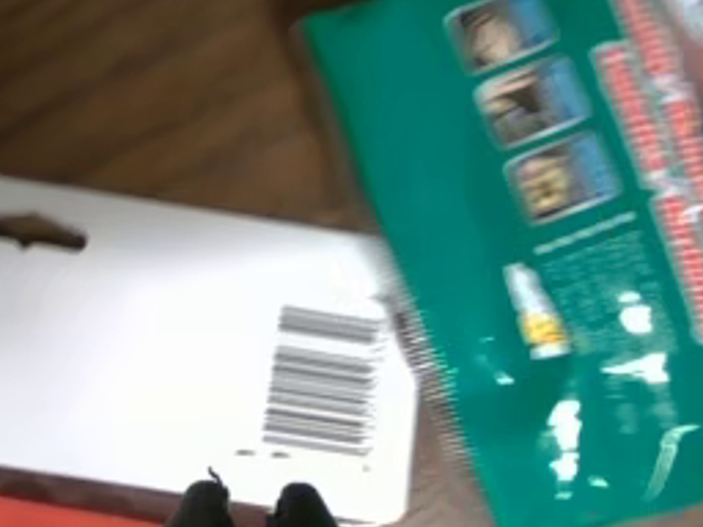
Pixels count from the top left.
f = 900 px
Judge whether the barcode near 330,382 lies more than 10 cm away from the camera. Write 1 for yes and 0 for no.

1

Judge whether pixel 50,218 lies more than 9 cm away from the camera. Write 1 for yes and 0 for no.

1

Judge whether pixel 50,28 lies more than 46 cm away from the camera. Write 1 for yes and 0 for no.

0

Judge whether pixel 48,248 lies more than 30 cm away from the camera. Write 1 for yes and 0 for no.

0

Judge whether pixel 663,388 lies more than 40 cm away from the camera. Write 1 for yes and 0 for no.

0

